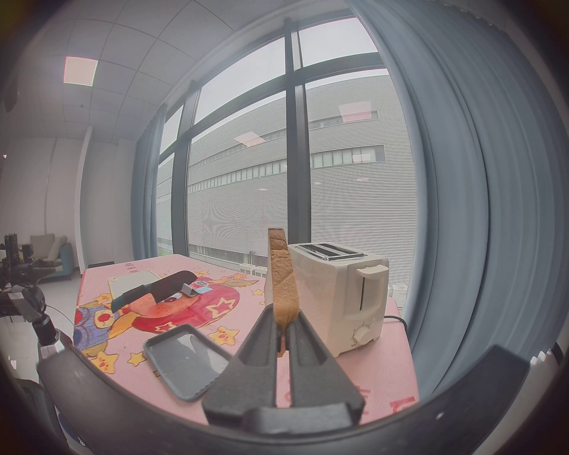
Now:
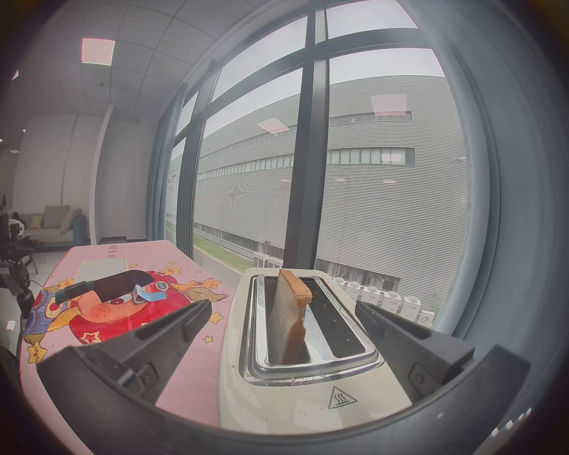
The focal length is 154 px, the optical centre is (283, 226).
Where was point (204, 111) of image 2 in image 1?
[189, 131]
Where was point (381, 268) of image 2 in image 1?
[363, 247]
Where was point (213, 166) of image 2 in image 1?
[206, 182]
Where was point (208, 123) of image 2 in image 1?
[194, 142]
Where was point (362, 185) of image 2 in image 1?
[340, 188]
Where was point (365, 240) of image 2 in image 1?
[347, 228]
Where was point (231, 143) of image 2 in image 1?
[222, 161]
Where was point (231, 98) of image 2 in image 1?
[217, 119]
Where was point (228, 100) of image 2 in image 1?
[213, 121]
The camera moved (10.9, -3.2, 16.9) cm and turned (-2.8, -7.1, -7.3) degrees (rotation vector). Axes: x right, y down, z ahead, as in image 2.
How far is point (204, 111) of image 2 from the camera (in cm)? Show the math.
Same point in image 1: (189, 131)
Lens distortion: too large to triangulate
Depth by eye ≈ 132.8 cm
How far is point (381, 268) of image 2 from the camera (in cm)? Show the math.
Same point in image 1: (363, 247)
Lens distortion: too large to triangulate
Depth by eye ≈ 50.3 cm
